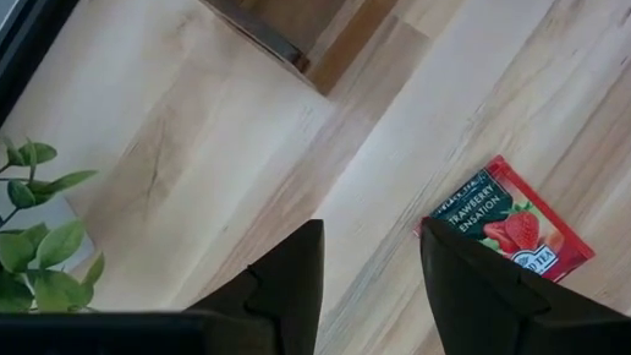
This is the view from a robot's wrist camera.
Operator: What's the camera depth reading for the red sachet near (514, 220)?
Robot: 219 mm
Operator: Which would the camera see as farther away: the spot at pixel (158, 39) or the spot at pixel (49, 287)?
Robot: The spot at pixel (158, 39)
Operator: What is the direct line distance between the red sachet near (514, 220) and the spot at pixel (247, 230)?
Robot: 161 mm
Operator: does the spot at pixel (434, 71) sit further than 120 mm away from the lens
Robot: Yep
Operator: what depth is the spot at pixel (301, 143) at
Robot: 251 mm
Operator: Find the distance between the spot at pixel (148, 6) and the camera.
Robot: 276 mm
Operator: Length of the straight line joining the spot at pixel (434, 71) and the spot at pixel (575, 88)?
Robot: 79 mm
